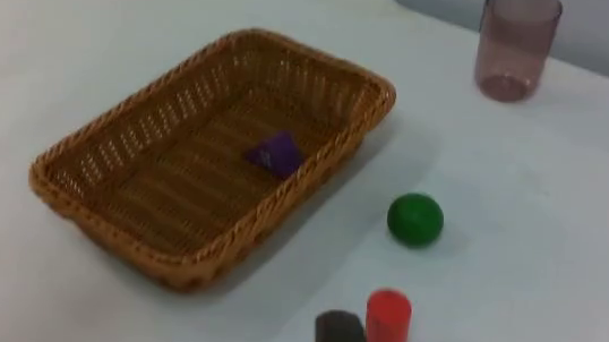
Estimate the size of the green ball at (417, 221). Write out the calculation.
Real size ≈ 4.3 cm
Edge pixels: (396, 200), (435, 239)
Size in pixels = sqrt((435 - 396)^2 + (239 - 200)^2) = 55 px
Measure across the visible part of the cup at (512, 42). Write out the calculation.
Real size ≈ 6.6 cm
Edge pixels: (481, 33), (548, 54)
Size in pixels = sqrt((548 - 481)^2 + (54 - 33)^2) = 70 px
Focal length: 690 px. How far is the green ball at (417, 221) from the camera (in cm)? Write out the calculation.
Depth = focal length * real size / size in pixels = 690 * 4.3 / 55 = 53.9 cm
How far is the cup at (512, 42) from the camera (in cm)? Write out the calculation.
Depth = focal length * real size / size in pixels = 690 * 6.6 / 70 = 65.1 cm
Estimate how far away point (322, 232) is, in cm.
57.9
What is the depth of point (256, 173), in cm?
62.8
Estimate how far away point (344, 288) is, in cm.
53.5
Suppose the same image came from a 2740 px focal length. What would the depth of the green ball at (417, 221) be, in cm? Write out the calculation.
Depth = focal length * real size / size in pixels = 2740 * 4.3 / 55 = 214.2 cm
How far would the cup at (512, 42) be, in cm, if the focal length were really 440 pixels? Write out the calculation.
Depth = focal length * real size / size in pixels = 440 * 6.6 / 70 = 41.5 cm
